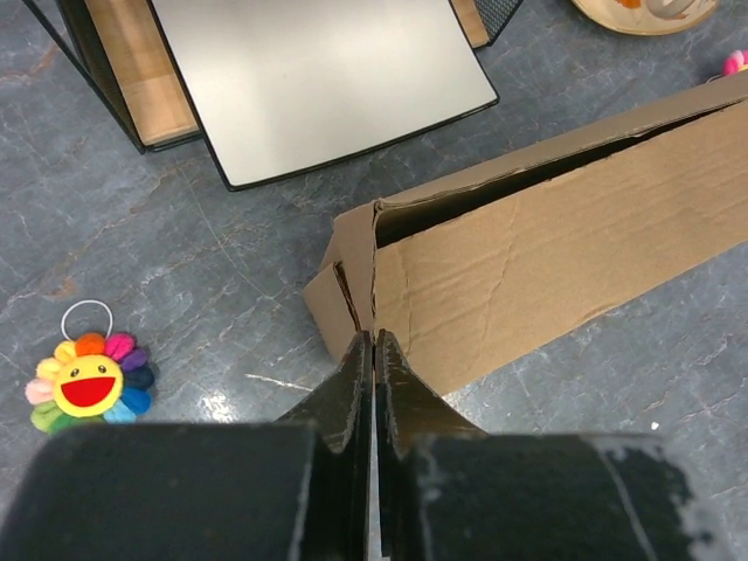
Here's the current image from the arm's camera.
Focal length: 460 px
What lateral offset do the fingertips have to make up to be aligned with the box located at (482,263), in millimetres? 41 mm right
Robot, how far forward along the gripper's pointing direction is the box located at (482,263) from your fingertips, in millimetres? roughly 37 mm
